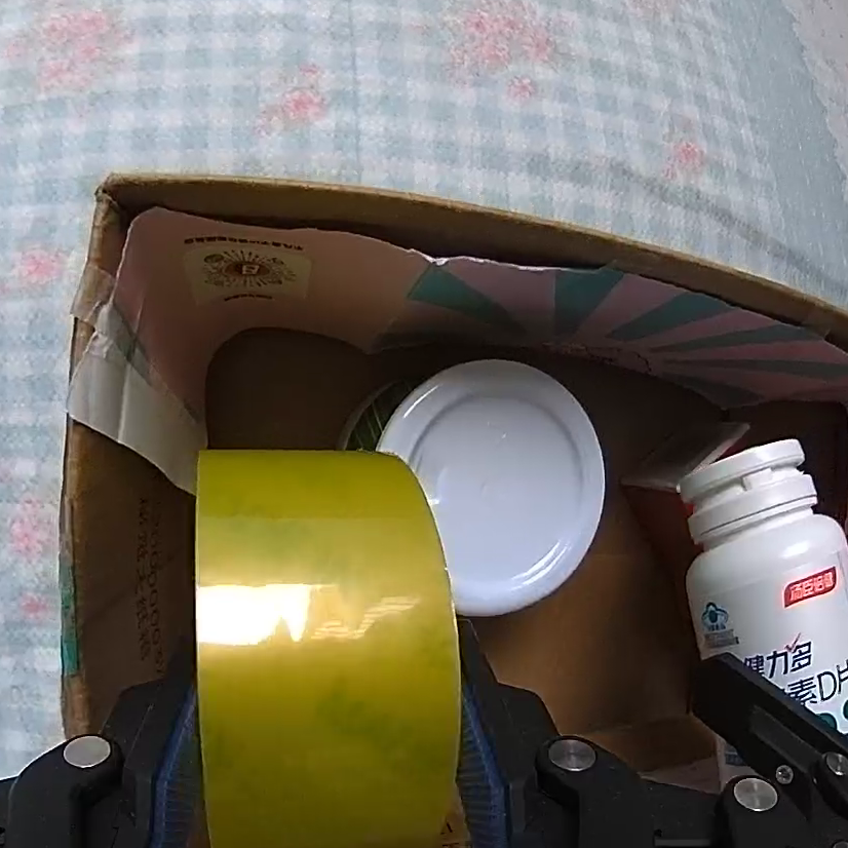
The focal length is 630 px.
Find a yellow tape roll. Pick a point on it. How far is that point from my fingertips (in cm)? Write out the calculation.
Where the fingertips would meet: at (329, 641), depth ≈ 13.1 cm
Yellow tape roll: at (322, 594), depth ≈ 9.0 cm
Forward = object depth − fingertip depth = 9.0 − 13.1 = -4.1 cm
Right of the fingertips ≈ -0.1 cm
Down from the fingertips ≈ -1.8 cm
Total distance = √(forward² + right² + down²) = √((-4.1)² + (-0.1)² + (-1.8)²) = 4.5 cm
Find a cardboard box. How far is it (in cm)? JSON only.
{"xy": [255, 312], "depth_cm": 17.7}
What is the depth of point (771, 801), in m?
0.058
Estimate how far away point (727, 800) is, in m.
0.062
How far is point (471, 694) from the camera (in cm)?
9.4
